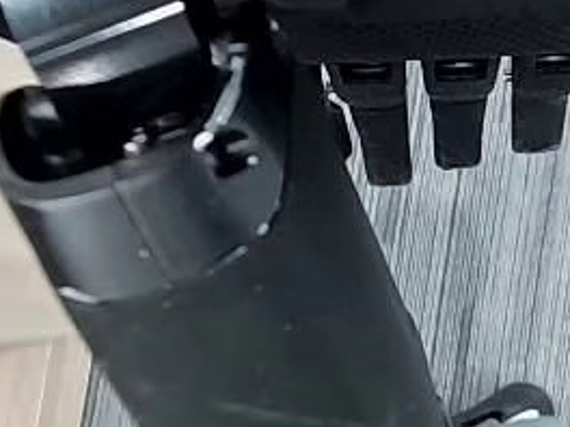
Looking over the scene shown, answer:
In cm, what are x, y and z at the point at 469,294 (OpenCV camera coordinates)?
(17.0, 7.5, 57.8)

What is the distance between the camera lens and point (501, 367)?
1.852 feet

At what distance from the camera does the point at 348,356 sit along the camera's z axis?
0.086 meters

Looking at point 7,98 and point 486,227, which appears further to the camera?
point 486,227

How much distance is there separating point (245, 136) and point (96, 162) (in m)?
0.017

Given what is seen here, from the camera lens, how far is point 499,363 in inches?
22.26

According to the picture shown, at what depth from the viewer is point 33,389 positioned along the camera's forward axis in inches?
24.09

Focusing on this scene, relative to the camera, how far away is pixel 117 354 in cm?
8.1

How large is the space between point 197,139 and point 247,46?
12 millimetres

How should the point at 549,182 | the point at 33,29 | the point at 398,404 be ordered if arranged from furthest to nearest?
the point at 549,182 → the point at 398,404 → the point at 33,29

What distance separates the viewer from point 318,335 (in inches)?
3.24

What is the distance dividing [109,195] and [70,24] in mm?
17

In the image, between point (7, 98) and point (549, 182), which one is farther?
point (549, 182)

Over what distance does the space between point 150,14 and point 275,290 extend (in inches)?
1.28

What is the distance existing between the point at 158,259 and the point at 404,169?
0.282ft

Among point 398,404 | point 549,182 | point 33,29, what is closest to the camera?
point 33,29

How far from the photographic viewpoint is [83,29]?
0.223 feet

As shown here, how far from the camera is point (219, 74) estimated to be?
70 millimetres

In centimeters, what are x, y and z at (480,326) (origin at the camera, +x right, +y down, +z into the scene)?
(17.8, 10.4, 57.3)

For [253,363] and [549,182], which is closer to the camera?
[253,363]

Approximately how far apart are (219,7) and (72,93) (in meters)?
0.017

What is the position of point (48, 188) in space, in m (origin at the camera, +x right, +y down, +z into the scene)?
(-0.023, -0.002, 0.071)

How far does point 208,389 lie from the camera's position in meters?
0.084
